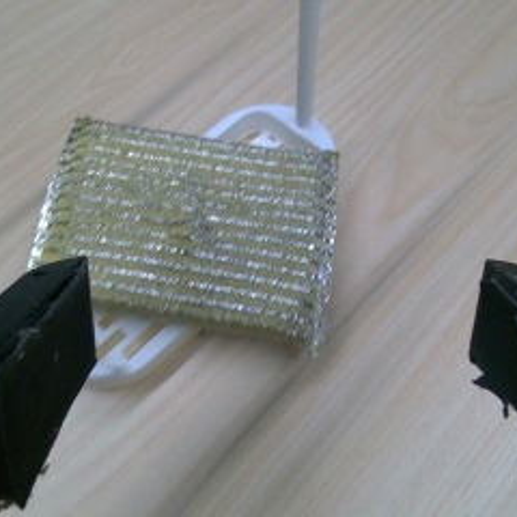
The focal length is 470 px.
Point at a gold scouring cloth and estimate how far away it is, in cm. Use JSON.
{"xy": [199, 216], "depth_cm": 19.7}
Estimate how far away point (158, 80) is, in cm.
28.1
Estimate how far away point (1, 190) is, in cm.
25.6
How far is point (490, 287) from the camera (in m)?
0.089
